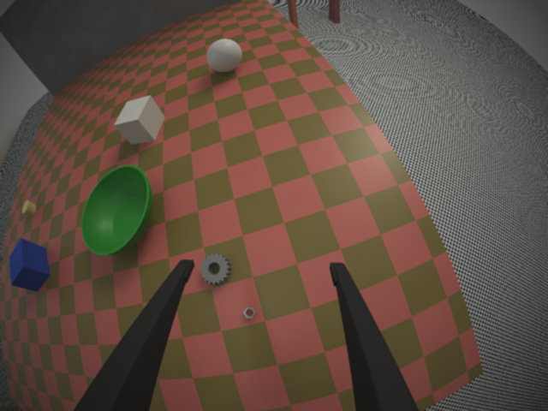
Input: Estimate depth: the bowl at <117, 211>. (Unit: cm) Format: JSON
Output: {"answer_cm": 27}
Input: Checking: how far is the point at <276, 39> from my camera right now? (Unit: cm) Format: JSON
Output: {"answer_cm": 38}
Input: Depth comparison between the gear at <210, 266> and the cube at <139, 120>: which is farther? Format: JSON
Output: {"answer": "cube"}
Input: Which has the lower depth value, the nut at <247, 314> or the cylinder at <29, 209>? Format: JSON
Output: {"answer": "nut"}
